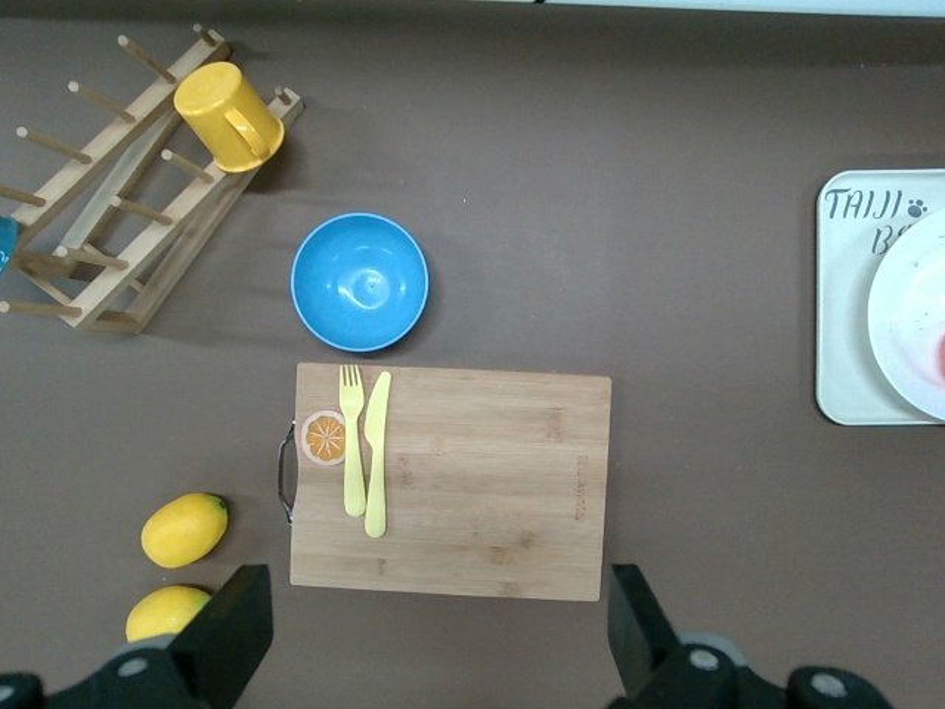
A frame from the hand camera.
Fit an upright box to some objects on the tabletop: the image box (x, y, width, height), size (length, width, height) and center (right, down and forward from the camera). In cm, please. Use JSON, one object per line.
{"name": "yellow lemon", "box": [140, 493, 87, 76], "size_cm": [7.7, 6.1, 5.6], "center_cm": [-28.6, 17.4, 58.4]}
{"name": "blue bowl", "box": [291, 213, 137, 139], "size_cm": [13.0, 12.9, 4.6], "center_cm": [-11.0, -7.1, 58.3]}

